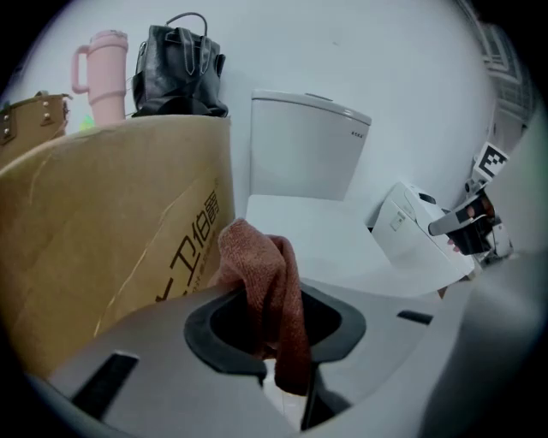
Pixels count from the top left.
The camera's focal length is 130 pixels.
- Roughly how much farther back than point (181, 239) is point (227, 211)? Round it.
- 12 inches
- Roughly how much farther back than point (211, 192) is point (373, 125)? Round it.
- 5 inches
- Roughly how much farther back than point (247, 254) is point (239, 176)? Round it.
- 20 inches
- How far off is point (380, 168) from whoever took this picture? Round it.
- 23 inches
